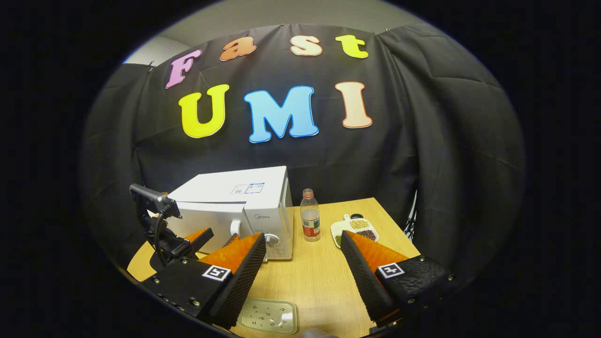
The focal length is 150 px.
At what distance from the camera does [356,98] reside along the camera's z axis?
2.101ft

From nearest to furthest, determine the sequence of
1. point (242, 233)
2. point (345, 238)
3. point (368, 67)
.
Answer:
point (345, 238) → point (242, 233) → point (368, 67)

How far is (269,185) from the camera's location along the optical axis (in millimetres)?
400

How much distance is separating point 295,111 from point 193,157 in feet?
2.00

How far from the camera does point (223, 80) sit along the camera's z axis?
0.57m

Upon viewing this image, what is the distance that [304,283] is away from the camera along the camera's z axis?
295mm

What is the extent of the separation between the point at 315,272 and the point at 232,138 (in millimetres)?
720

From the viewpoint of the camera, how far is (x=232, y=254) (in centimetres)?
9.5

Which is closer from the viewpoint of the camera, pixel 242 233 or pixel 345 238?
pixel 345 238

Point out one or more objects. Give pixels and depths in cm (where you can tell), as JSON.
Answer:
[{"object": "tray", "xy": [268, 316]}, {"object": "table", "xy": [319, 272], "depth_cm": 33.0}]

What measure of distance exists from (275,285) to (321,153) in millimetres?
640

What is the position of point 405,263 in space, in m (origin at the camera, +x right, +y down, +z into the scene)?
(0.066, 0.065, 0.061)

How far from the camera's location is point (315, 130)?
688 mm

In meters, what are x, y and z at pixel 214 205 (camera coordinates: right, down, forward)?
(-0.207, 0.089, 0.306)

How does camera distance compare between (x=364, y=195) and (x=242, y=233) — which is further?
(x=364, y=195)

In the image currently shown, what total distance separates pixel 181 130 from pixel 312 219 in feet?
2.78

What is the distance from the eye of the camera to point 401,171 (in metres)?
0.68

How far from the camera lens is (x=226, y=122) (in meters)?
0.64
